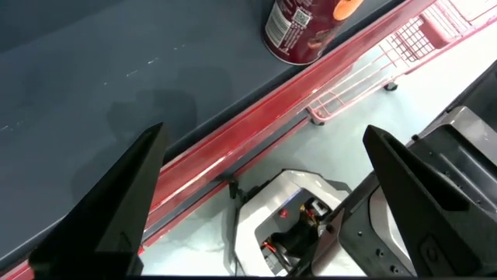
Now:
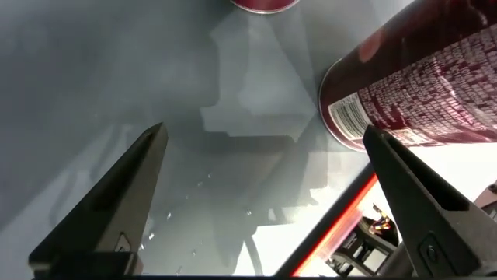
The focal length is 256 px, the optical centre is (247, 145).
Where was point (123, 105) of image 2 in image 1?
out of view
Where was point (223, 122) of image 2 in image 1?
[203, 19]
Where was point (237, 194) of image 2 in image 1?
[202, 64]
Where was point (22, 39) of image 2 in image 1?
out of view
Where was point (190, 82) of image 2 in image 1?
out of view
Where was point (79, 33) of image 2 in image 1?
out of view
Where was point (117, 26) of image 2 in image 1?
out of view
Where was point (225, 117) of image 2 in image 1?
[205, 16]
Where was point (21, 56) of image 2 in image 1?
out of view
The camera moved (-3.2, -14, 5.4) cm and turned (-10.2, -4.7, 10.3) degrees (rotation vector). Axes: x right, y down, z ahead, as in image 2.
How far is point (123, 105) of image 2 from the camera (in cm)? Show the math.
Same point in image 1: out of view, so can't triangulate
Estimated depth ≈ 16.4 cm
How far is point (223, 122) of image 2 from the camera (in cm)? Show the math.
Same point in image 1: (203, 19)
Lens distortion: small
Corrected for the turn = (203, 19) rotated by (10.2, 4.7, -10.3) degrees = (193, -31)
Shift in y = -31 - 122 = -153 px
Pixels from centre = -31 - 145 = -176 px
Depth = (focal length × move down - pixels from centre × move ahead) / shift = (256 × (-14) - (-176) × 5.4) / (-153) = (-3584 - (-950.4)) / (-153) = -2633.6 / (-153) = 17.2 cm
